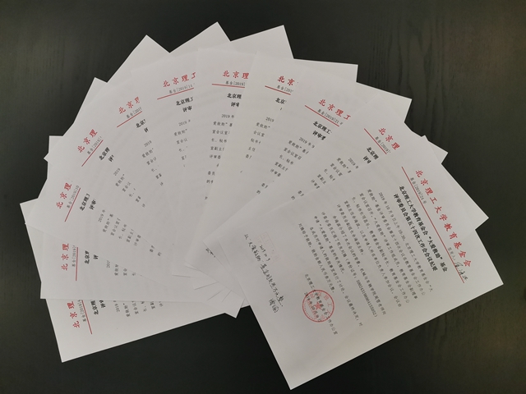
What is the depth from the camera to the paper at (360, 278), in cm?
50.0
